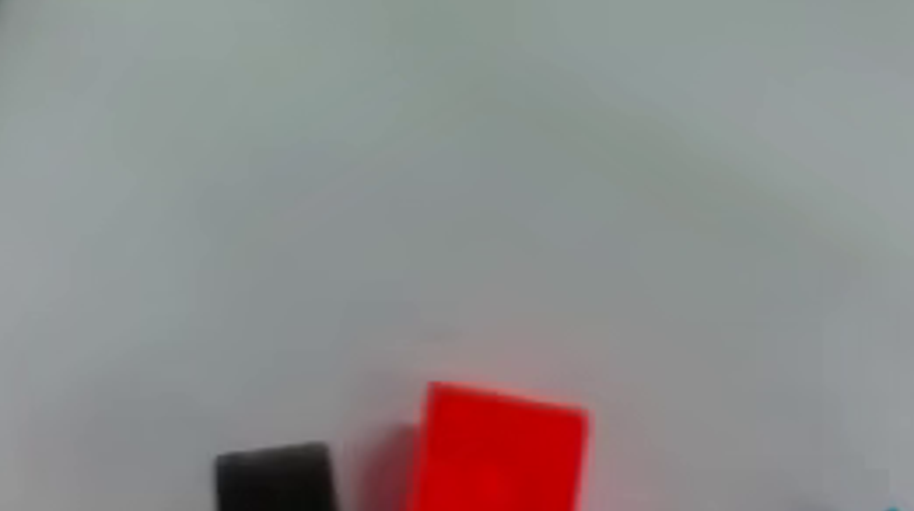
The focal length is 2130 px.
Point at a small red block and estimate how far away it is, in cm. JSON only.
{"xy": [502, 460], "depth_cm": 20.0}
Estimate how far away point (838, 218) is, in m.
0.218
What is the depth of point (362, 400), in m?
0.213
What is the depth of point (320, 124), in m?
0.222
